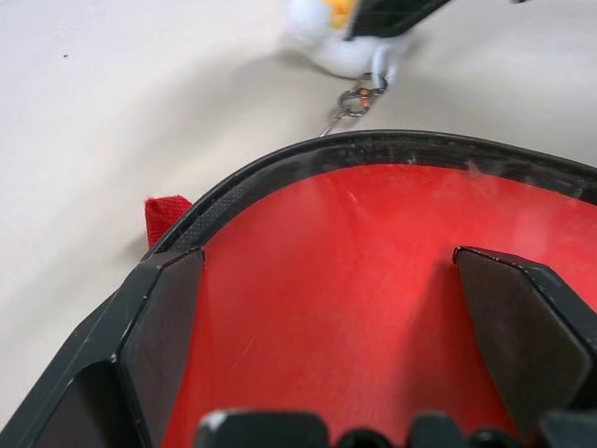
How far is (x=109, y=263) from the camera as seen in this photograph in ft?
0.412

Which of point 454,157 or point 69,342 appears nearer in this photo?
point 69,342

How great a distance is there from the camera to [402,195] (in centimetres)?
12.4

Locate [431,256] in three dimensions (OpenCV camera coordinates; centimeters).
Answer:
(3.8, 0.9, 11.0)

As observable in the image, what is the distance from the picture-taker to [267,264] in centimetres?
10.8

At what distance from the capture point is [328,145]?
5.14 inches

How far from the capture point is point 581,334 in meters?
0.061

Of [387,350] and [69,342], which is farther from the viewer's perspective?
[387,350]

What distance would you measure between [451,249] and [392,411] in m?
0.049

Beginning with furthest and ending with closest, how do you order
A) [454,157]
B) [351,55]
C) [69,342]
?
[351,55], [454,157], [69,342]

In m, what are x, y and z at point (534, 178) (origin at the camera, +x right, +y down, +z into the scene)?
(0.077, -0.015, 0.123)

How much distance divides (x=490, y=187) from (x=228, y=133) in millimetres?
107

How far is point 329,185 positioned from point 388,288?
1.57 inches

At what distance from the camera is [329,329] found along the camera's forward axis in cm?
9.8

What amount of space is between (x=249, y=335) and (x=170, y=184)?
0.078 meters

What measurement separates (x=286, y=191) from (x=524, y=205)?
0.247 ft

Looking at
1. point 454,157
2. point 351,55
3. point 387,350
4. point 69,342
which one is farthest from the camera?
point 351,55

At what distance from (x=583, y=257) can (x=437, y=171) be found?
49 mm

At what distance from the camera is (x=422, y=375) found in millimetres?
89

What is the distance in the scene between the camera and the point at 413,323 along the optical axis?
9.8cm

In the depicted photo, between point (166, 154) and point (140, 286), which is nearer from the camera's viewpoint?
point (140, 286)

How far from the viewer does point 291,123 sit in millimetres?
170

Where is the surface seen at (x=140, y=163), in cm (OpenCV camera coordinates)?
(-6.6, -2.5, 15.8)
